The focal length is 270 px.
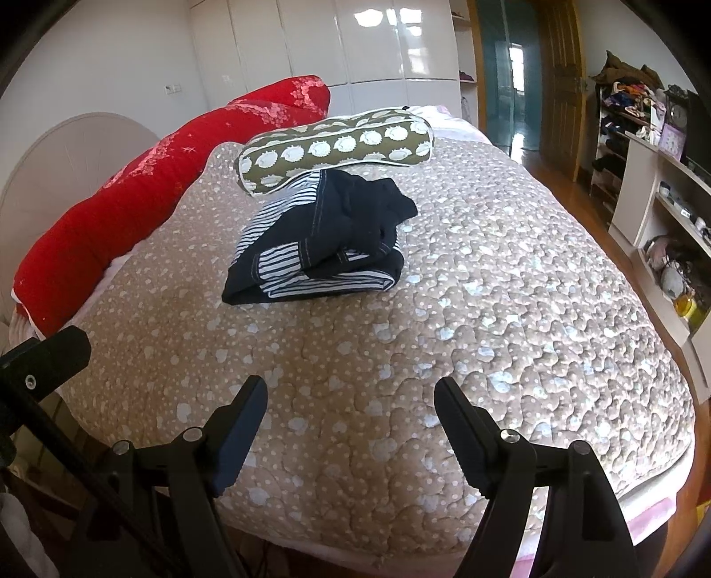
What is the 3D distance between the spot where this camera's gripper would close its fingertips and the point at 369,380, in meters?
0.061

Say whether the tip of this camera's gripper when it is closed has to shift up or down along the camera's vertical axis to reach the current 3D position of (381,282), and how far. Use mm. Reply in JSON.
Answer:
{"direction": "up", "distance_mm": 57}

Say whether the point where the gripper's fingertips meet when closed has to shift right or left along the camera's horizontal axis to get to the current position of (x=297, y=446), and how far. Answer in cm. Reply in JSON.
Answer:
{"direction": "left", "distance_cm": 3.7}

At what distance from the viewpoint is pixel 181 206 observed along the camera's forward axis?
53.4 cm

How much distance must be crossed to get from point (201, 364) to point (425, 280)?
22.0 centimetres

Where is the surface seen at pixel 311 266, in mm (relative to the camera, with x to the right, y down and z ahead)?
(-35, -34, 235)

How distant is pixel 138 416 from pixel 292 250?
221 millimetres

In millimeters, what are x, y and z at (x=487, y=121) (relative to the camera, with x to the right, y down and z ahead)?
(1458, -1965, 2156)

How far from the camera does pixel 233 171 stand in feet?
2.050

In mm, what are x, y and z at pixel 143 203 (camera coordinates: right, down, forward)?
(-472, -232, 457)

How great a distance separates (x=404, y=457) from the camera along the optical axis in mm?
147

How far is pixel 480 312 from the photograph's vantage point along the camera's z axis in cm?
21.4

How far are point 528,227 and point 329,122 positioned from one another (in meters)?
0.469

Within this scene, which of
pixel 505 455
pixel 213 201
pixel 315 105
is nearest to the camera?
pixel 505 455

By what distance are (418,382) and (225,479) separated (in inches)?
5.68

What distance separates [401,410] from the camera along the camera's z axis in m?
0.168

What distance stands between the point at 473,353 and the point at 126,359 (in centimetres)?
35.5

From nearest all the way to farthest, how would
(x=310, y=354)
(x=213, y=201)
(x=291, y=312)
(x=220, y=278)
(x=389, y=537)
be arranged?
(x=389, y=537) → (x=310, y=354) → (x=291, y=312) → (x=220, y=278) → (x=213, y=201)

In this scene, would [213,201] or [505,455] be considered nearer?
[505,455]

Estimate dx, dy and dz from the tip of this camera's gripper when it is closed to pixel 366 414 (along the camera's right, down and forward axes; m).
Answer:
(0.009, 0.035, 0.041)

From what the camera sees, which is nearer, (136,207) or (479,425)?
(479,425)

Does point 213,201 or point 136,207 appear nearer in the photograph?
point 136,207

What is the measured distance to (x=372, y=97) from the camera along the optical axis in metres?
1.596

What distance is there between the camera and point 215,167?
592 millimetres

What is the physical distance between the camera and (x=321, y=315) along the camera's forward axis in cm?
23.9

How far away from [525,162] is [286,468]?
2866 millimetres

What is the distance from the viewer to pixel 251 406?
9.5cm
